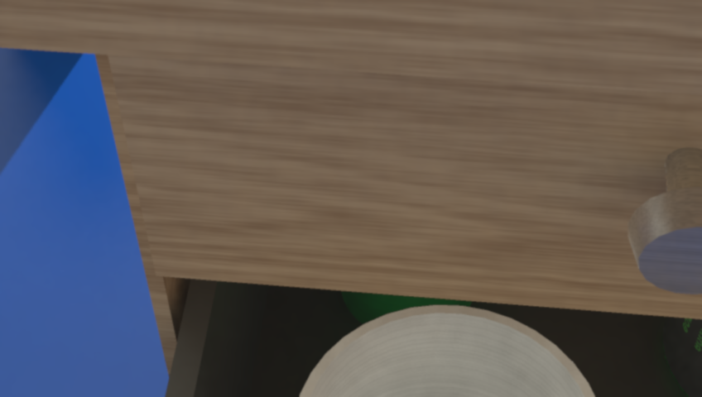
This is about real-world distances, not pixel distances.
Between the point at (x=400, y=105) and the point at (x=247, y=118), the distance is 0.036m.
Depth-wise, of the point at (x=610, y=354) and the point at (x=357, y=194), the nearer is the point at (x=357, y=194).
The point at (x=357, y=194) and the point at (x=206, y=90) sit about 0.047m from each other.
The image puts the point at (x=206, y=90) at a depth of 0.285m.
